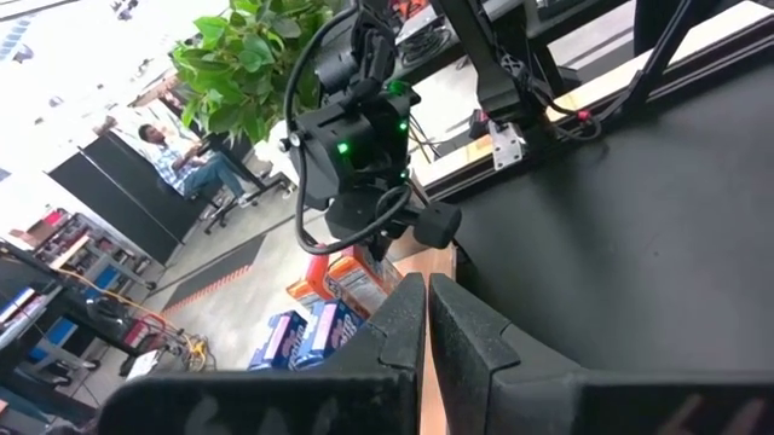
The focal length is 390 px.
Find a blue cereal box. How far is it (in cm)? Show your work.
Location: (334, 320)
Edge pixels: (295, 362), (346, 306)
Size in pixels = sqrt((346 - 295)^2 + (362 - 306)^2) = 76 px
Actual size: about 7.6 cm
Distance from the camera = focal length * actual size / size in pixels = 390 * 7.6 / 76 = 39.0 cm
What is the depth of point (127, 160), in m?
4.90
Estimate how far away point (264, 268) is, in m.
3.27
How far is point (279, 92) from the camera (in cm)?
45.6
